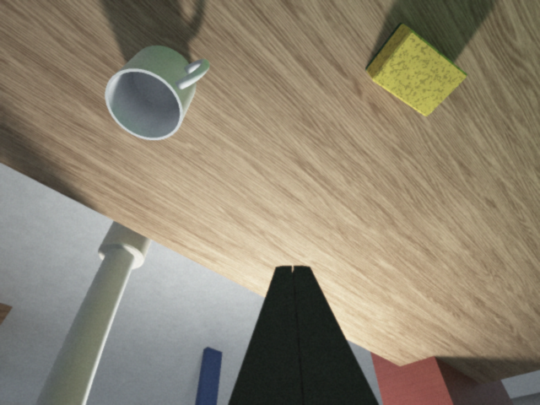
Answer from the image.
Distance of the mug at <150, 96> relative to the sponge at <414, 70>? Roughly is fine. Don't use digits.
thirty-four centimetres
Distance of the point at <511, 357> relative to the point at <42, 207>? Roughly is fine. Don't use digits.
one hundred ninety-six centimetres
Distance of the point at <483, 126> relative to the point at <203, 160>? Roughly is fine. Don't use digits.
forty-three centimetres
